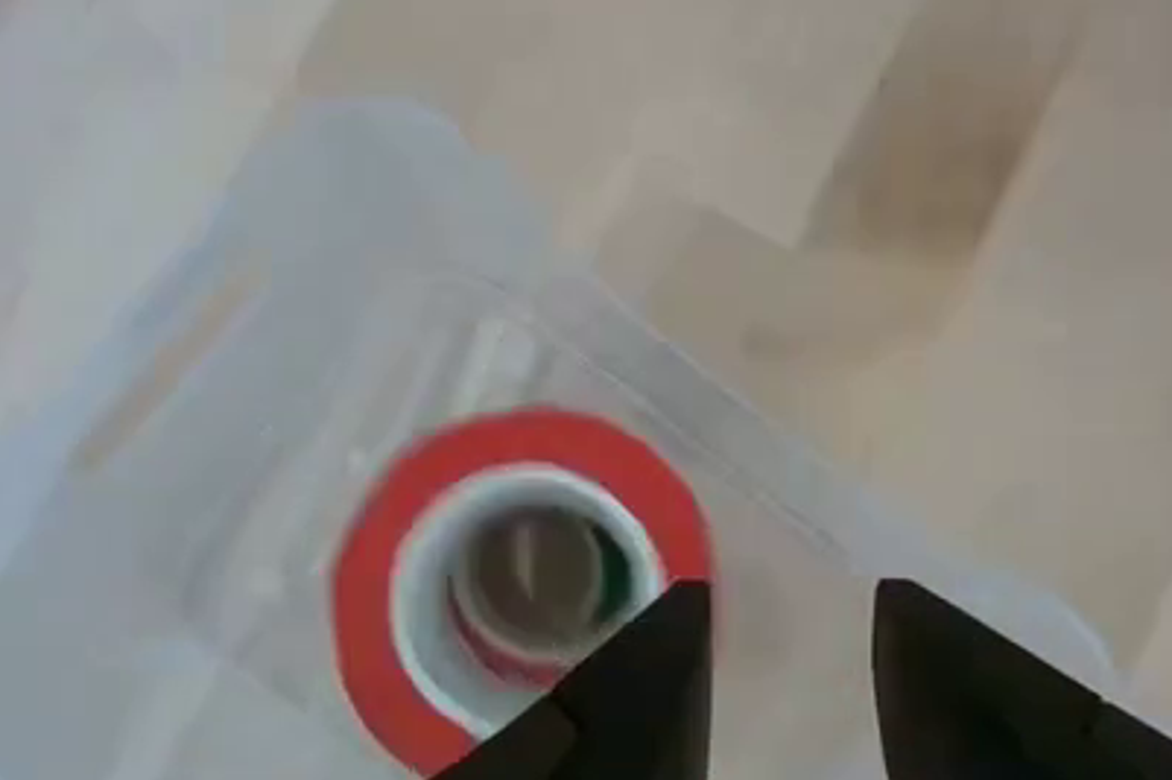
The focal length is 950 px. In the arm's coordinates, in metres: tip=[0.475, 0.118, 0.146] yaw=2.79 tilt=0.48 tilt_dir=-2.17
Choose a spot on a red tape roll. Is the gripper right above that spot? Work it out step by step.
Red tape roll: pixel (571, 442)
Going straight down, the gripper lands at: (672, 592)
Gap right in the picture ~ -0.026 m
Gap up in the picture ~ 0.029 m
Picture right, in the arm's axes = (cos(yaw), sin(yaw)) = (cos(2.79), sin(2.79)) = (-0.939, 0.344)
Picture up, in the arm's axes = (-sin(yaw), cos(yaw)) = (-0.344, -0.939)
Move = gap right * picture right + gap up * picture up = -0.026 * (-0.939, 0.344) + 0.029 * (-0.344, -0.939) = (0.014, -0.036) m
Target = tip + move = (0.475, 0.118) + (0.014, -0.036) = (0.489, 0.082) m
Length of the move = sqrt(0.014**2 + (-0.036)**2) = 0.039 m
Lined up (within 0.02 m)? 0.039 >= 0.02, so no
